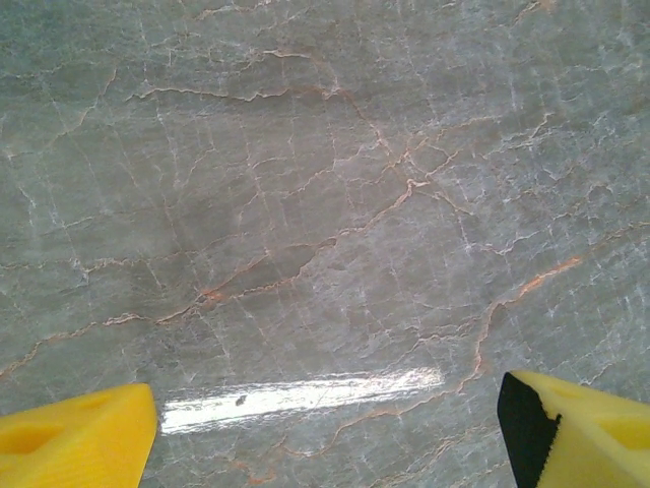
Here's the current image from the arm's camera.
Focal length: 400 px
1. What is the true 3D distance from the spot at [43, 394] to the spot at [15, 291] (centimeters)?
4.8 cm
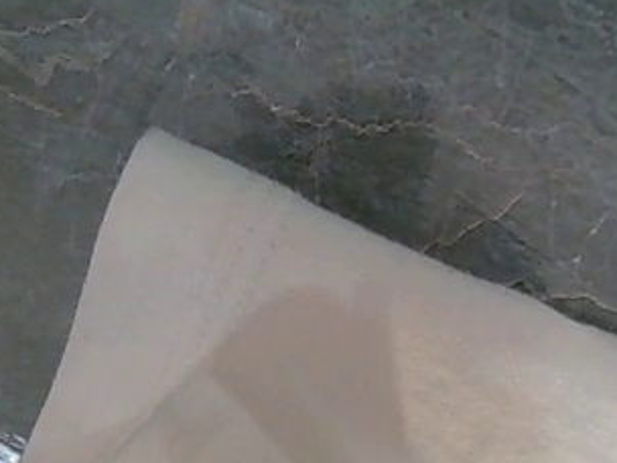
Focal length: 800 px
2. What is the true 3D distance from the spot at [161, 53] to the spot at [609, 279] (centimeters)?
7.5 cm
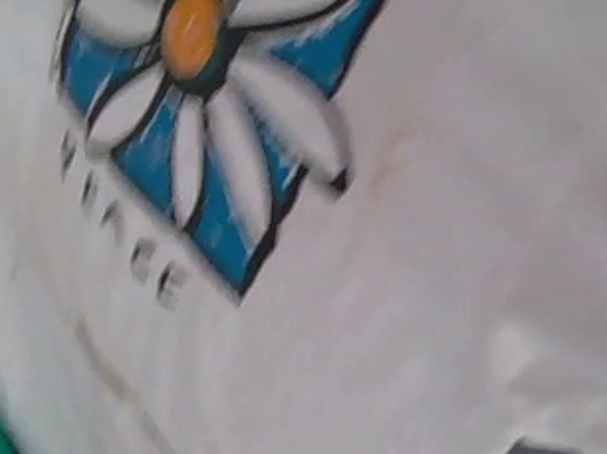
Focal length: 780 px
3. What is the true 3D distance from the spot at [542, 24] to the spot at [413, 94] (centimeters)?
5.9 cm
